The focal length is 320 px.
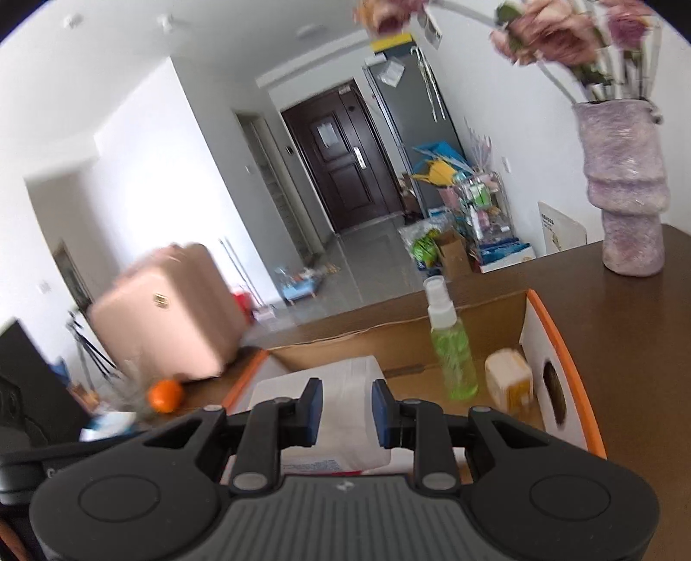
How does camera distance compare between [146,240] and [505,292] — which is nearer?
[505,292]

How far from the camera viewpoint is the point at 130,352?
0.540m

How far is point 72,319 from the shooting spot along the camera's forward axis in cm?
184.7

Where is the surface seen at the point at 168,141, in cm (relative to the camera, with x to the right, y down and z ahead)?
(-162.9, -155.1, 230.2)

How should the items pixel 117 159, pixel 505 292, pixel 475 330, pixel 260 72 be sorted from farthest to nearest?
pixel 260 72, pixel 117 159, pixel 505 292, pixel 475 330

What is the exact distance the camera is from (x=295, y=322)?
8.677ft

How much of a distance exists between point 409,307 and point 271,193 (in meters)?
3.234

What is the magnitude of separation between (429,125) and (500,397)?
9.301 ft

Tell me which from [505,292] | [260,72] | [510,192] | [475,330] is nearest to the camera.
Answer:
[475,330]

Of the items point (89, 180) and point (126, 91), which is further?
point (89, 180)

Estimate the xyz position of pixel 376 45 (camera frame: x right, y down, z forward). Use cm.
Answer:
(27.6, -248.7, 223.3)

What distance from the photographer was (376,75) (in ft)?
7.372

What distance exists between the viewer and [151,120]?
86.80 inches

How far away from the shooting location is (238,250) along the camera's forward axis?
9.067 ft

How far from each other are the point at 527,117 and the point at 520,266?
91.7 centimetres

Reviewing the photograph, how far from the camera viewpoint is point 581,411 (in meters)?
0.156

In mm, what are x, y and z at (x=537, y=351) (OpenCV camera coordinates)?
(178, 38, 261)

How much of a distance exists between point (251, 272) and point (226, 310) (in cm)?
240.0

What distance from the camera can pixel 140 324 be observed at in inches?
19.73

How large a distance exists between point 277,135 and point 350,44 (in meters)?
1.654

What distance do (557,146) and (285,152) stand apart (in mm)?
3888

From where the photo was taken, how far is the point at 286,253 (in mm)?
3325

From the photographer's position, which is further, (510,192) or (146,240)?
(146,240)
